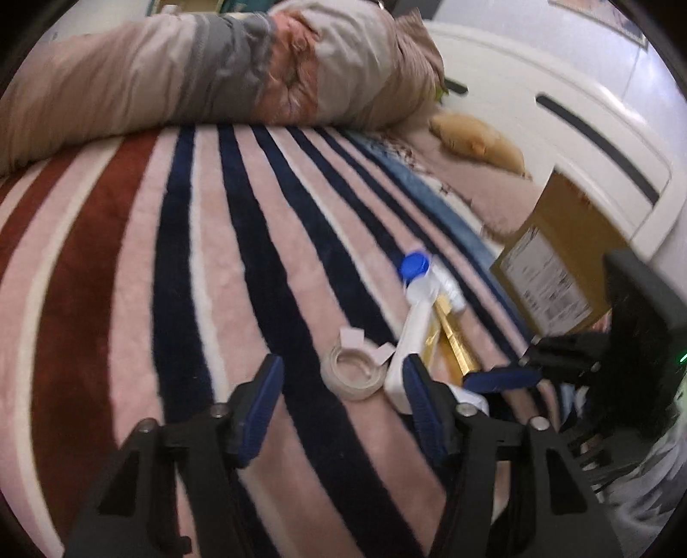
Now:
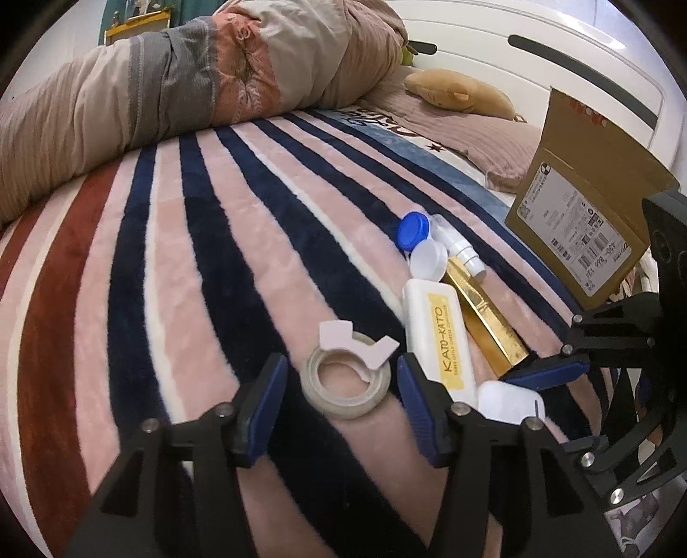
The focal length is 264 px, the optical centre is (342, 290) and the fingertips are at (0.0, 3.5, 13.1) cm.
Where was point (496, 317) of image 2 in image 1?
[461, 344]
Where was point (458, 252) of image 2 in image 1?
[447, 291]
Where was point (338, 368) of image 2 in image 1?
[348, 363]
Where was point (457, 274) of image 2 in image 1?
[441, 307]
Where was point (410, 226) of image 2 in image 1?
[414, 262]
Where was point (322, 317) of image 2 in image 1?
[338, 319]
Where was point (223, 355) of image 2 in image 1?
[260, 331]
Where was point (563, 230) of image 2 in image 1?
[536, 285]
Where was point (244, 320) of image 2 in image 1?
[278, 308]
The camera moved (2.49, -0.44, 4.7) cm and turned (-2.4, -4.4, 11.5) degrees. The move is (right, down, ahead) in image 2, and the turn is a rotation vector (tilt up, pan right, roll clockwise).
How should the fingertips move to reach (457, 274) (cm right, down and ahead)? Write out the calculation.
Same point in image 1: (441, 307)
Lens distortion: small
With the camera's turn undone = (441, 307) rotated by (2.4, 4.4, -11.5) degrees = (465, 274)
Shift in x = 465 - 457 = 8 px, too small to triangulate
Depth by eye ≈ 16.5 cm
Right of the camera ≈ 7.7 cm
Down from the camera ≈ -1.1 cm
Offset = (right, down, depth) - fingertips = (7.7, -1.1, 16.5) - (0.0, 3.5, 13.1) = (7.7, -4.6, 3.4) cm
If I closed now, would that point be between the fingertips? no
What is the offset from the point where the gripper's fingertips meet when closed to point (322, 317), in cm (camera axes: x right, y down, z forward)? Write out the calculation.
Same point in image 1: (338, 319)
Lens distortion: small
With the camera's turn undone = (338, 319) rotated by (2.4, 4.4, -11.5) degrees = (363, 306)
Shift in x = 363 - 322 = 41 px
Pixels from centre = 363 - 342 = 21 px
Depth = (focal length × move right - pixels from centre × move ahead) / shift = (264 × 2.49 - 21 × 4.7) / 41 = (657.36 - 98.7) / 41 = 558.66 / 41 = 13.6 cm
Right of the camera = (x - centre x) × depth / focal length = (322 - 342) × 13.6 / 264 = -1.0 cm
Down from the camera = (y - centre y) × depth / focal length = (317 - 290) × 13.6 / 264 = 1.4 cm
Offset = (right, down, depth) - fingertips = (-1.0, 1.4, 13.6) - (0.0, 3.5, 13.1) = (-1.0, -2.1, 0.5) cm
If I closed now, would that point be between the fingertips? no
